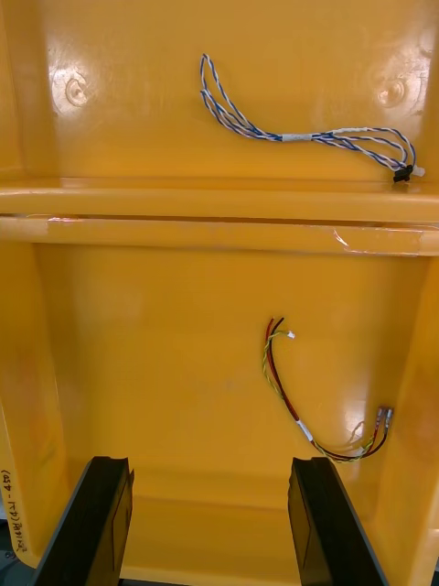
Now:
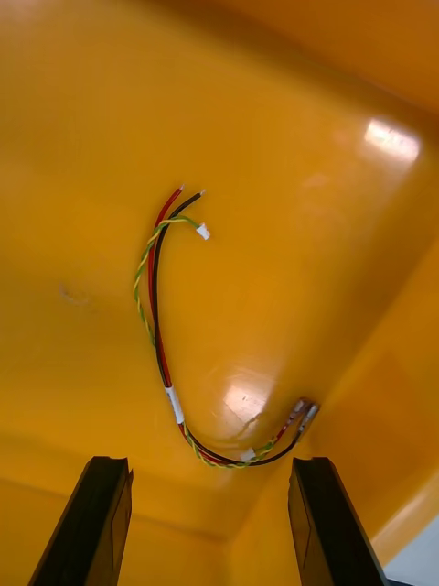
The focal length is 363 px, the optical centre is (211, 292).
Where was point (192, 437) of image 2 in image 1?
[321, 447]
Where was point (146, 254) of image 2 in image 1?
[265, 353]
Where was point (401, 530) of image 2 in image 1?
out of view
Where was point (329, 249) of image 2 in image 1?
[361, 321]
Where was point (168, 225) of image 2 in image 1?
[272, 338]
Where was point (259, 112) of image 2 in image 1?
[300, 273]
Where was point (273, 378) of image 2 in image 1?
[357, 399]
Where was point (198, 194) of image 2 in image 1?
[283, 318]
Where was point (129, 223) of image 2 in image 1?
[252, 341]
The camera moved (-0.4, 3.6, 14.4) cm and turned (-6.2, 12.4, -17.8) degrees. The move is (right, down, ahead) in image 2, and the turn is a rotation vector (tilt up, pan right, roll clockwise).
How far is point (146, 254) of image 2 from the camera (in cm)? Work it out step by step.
Match in image 1: (265, 353)
Lens distortion: small
Without the rotation = (265, 353) rotated by (6.2, -12.4, 17.8) degrees = (172, 315)
Shift in y = 315 − 254 = 61 px
Pixels from centre = 315 − 292 = 23 px
Depth = (focal length × move down − pixels from centre × move ahead) / shift = (363 × 3.6 − 23 × 14.4) / 61 = (1306.8 − 331.2) / 61 = 975.6 / 61 = 16.0 cm
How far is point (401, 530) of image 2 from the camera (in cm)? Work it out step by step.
Match in image 1: out of view, so can't triangulate
Depth by eye ≈ 13.5 cm
